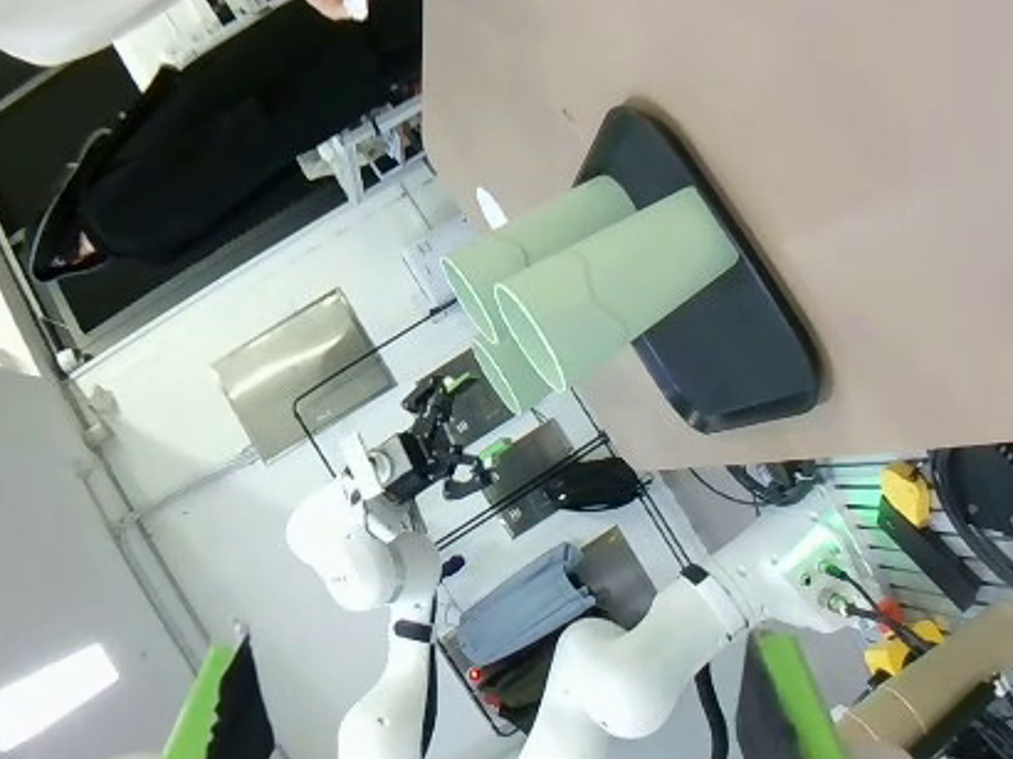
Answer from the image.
Longest side of the pale green cup seen at (574, 305) — how long (cm)?
16.3cm

Ignore everything else; how wide is the pale green cup seen at (574, 305) (cm)?
7.0cm

Along the viewing direction, how far away is the pale green cup seen at (574, 305) (cm)?
56.6cm

